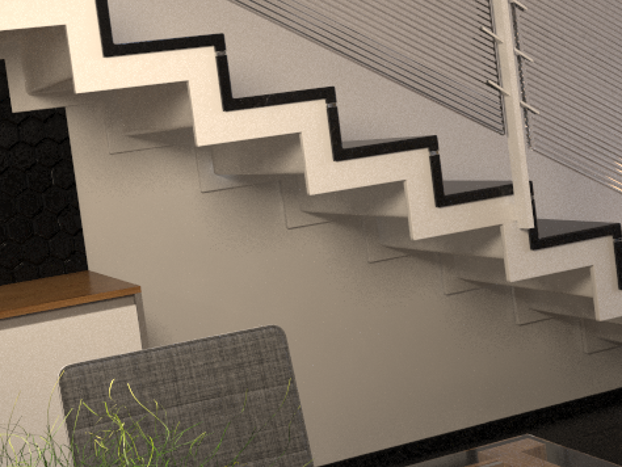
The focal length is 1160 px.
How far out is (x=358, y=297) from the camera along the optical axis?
417 centimetres

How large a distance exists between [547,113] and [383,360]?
1267 millimetres

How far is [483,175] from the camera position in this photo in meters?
4.37

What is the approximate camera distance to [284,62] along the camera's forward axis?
4.01m

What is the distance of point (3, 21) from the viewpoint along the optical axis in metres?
2.73

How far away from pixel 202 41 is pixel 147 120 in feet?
2.00

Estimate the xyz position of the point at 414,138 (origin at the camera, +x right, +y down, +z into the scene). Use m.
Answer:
(0.28, -0.26, 3.20)

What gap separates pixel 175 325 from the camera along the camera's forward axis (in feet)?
12.8

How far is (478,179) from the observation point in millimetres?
4357

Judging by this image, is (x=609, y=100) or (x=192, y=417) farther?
(x=609, y=100)

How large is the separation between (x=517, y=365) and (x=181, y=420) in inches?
102

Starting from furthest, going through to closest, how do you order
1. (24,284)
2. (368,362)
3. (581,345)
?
(581,345), (368,362), (24,284)

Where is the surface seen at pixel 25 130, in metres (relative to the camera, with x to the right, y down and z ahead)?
(-0.90, -0.33, 3.63)

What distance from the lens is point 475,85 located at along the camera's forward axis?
3.23 metres

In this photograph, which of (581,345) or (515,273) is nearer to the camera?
(515,273)

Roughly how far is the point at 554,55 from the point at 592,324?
1560mm

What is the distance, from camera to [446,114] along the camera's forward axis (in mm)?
4289

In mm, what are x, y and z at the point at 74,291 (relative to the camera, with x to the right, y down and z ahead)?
(-666, 164, 3250)

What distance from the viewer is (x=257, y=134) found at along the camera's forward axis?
3.02 m

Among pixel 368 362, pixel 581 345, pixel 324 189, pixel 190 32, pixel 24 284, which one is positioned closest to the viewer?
pixel 324 189

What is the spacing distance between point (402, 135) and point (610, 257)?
3.28 ft

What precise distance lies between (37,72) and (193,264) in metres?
0.87

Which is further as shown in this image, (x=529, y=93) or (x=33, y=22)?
(x=529, y=93)
